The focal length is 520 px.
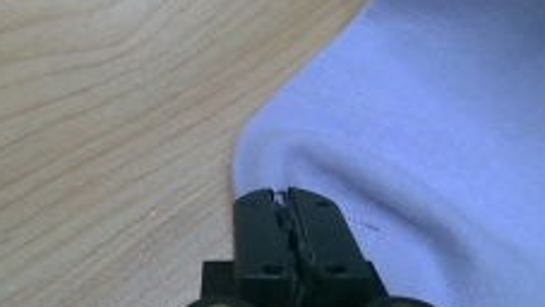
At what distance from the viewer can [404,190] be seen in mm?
106

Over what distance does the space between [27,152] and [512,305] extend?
108 mm

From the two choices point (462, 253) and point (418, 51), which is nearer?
point (462, 253)

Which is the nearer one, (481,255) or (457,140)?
(481,255)

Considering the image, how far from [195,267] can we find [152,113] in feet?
0.141

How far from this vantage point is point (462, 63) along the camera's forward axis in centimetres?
14.7

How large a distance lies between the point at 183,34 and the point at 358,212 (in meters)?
0.076

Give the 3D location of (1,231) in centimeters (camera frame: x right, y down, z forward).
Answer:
(-5.9, 1.7, 10.8)

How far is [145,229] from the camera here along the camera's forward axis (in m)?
0.113

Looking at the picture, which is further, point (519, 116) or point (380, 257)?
point (519, 116)

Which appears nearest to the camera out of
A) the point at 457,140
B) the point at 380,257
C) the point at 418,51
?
the point at 380,257

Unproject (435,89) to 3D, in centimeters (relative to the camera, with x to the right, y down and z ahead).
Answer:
(4.0, -1.5, 13.7)

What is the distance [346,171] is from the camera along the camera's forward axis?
0.109 m

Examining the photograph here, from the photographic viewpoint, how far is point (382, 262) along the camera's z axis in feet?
0.324

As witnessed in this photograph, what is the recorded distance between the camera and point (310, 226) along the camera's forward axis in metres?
0.085

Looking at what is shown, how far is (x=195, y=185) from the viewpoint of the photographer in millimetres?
122

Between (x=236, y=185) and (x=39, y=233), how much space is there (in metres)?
0.044

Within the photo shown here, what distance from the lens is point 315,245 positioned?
0.080 metres

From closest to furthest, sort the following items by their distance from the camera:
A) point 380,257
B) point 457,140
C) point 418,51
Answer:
point 380,257, point 457,140, point 418,51

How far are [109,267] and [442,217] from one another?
2.71 inches

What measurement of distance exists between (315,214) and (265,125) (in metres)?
0.039

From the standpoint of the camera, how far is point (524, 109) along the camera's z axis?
13.8 centimetres

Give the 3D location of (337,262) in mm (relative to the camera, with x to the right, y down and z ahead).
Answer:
(9, 16, 77)
